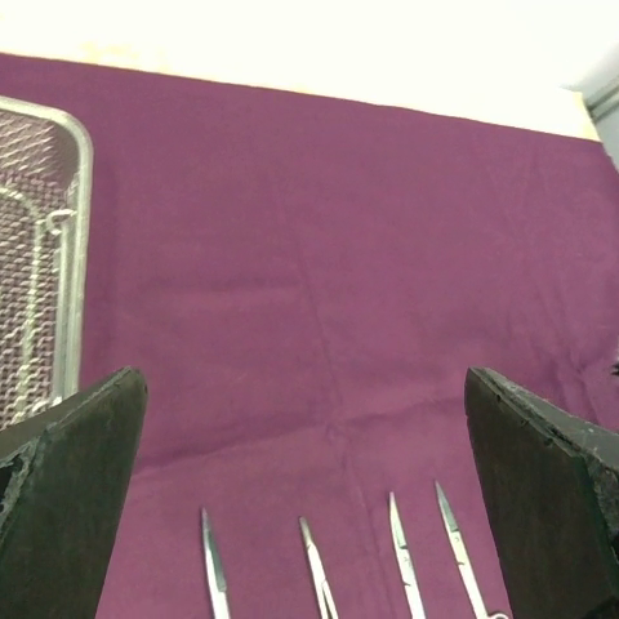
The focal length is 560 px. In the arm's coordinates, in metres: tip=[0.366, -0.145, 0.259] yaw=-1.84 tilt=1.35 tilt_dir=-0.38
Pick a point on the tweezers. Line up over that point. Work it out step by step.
Tweezers: at (326, 593)
Where the gripper would land: (128, 494)
Gap right in the picture: about 0.138 m
Gap up in the picture: about -0.054 m
Picture right, in the arm's axes = (cos(yaw), sin(yaw)) = (cos(-1.84), sin(-1.84)) = (-0.266, -0.964)
Picture up, in the arm's axes = (-sin(yaw), cos(yaw)) = (0.964, -0.266)
Move = gap right * picture right + gap up * picture up = 0.138 * (-0.266, -0.964) + (-0.054) * (0.964, -0.266) = (-0.089, -0.119) m
Goal = tip + move = (0.366, -0.145) + (-0.089, -0.119) = (0.277, -0.264) m
Length of the move = sqrt((-0.089)^2 + (-0.119)^2) = 0.149 m
Already lined up (within 0.02 m)? 0.149 >= 0.02, so no
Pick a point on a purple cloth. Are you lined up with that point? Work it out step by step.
Purple cloth: at (348, 248)
Where the gripper would land: (128, 494)
Gap right in the picture: about 0.159 m
Gap up in the picture: about 0.219 m
Picture right, in the arm's axes = (cos(yaw), sin(yaw)) = (cos(-1.84), sin(-1.84)) = (-0.266, -0.964)
Picture up, in the arm's axes = (-sin(yaw), cos(yaw)) = (0.964, -0.266)
Move = gap right * picture right + gap up * picture up = 0.159 * (-0.266, -0.964) + 0.219 * (0.964, -0.266) = (0.169, -0.212) m
Goal = tip + move = (0.366, -0.145) + (0.169, -0.212) = (0.535, -0.357) m
Length of the move = sqrt(0.169^2 + (-0.212)^2) = 0.271 m
Lined up (within 0.02 m)? 0.271 >= 0.02, so no
